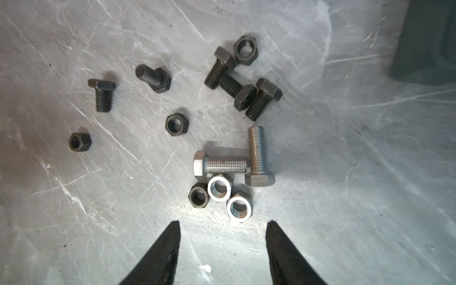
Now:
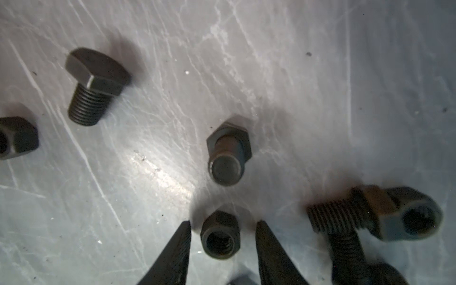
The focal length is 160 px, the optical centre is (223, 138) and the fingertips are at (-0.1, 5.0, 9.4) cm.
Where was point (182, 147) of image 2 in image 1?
[145, 98]
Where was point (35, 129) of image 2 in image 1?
[88, 134]
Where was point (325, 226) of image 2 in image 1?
[215, 81]
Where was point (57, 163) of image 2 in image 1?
[101, 145]
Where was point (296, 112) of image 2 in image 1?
[179, 48]
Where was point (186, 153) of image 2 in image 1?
[147, 99]
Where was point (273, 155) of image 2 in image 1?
[181, 73]
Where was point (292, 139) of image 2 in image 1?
[184, 60]
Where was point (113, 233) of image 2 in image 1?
[135, 167]
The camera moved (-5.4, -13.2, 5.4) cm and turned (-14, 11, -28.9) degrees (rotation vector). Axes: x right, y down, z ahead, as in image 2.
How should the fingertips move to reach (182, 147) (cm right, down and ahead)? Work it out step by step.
In image 1: (145, 98)
Lens distortion: small
Without the rotation = (145, 98) rotated by (14, -11, 28.9) degrees = (139, -6)
Parallax in y = -6 - 147 = -153 px
Pixels from centre = -6 - 138 = -144 px
Depth = (focal length * move down - pixels from centre * move ahead) / parallax = (160 * (-13.2) - (-144) * 5.4) / (-153) = (-2112 - (-777.6)) / (-153) = -1334.4 / (-153) = 8.7 cm
Right of the camera = (x - centre x) * depth / focal length = (182 - 223) * 8.7 / 160 = -2.2 cm
Down from the camera = (y - centre y) * depth / focal length = (147 - 138) * 8.7 / 160 = 0.5 cm
From the fingertips = (right, down, depth) - fingertips = (-2.2, 0.5, 8.7) - (-0.1, 5.0, 9.4) = (-2.1, -4.5, -0.7) cm
If I closed now, would that point be between the fingertips? no
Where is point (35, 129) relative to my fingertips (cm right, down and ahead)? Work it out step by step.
In image 1: (88, 134)
Lens distortion: small
Without the rotation = (88, 134) rotated by (14, -11, 28.9) degrees = (44, -8)
Parallax in y = -8 - 129 = -137 px
Pixels from centre = -8 - 138 = -146 px
Depth = (focal length * move down - pixels from centre * move ahead) / parallax = (160 * (-13.2) - (-146) * 5.4) / (-137) = (-2112 - (-788.4)) / (-137) = -1323.6 / (-137) = 9.7 cm
Right of the camera = (x - centre x) * depth / focal length = (35 - 223) * 9.7 / 160 = -11.4 cm
Down from the camera = (y - centre y) * depth / focal length = (129 - 138) * 9.7 / 160 = -0.5 cm
From the fingertips = (right, down, depth) - fingertips = (-11.4, -0.5, 9.7) - (-0.1, 5.0, 9.4) = (-11.3, -5.5, 0.3) cm
If I closed now, would that point be between the fingertips? no
